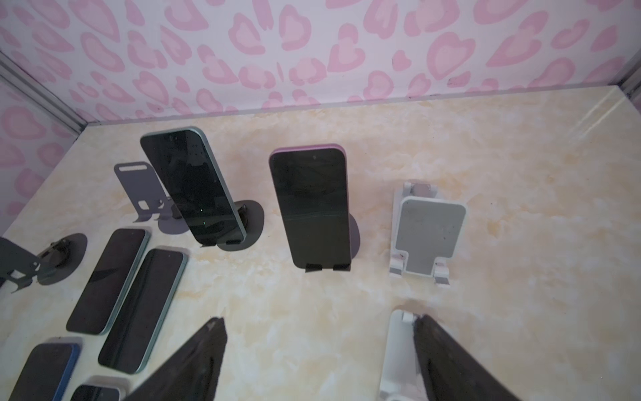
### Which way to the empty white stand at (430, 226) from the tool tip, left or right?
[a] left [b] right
[b] right

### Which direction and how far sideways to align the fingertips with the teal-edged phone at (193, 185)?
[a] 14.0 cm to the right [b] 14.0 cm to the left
[b] 14.0 cm to the left

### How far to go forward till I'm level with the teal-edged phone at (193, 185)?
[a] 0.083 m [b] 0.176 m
[b] 0.176 m

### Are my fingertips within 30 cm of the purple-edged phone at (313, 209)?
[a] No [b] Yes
[b] Yes

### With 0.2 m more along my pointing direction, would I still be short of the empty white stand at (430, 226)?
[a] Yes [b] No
[b] No

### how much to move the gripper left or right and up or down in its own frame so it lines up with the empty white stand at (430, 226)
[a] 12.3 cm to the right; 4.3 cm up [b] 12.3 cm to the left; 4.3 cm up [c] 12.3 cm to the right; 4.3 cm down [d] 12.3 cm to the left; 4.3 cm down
[c] 12.3 cm to the right; 4.3 cm down

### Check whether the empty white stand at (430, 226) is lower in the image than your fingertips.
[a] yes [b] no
[b] no

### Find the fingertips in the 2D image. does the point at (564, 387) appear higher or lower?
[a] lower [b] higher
[a] lower

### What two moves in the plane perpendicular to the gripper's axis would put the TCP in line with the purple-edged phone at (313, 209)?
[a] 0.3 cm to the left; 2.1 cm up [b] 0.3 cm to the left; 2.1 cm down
[b] 0.3 cm to the left; 2.1 cm down

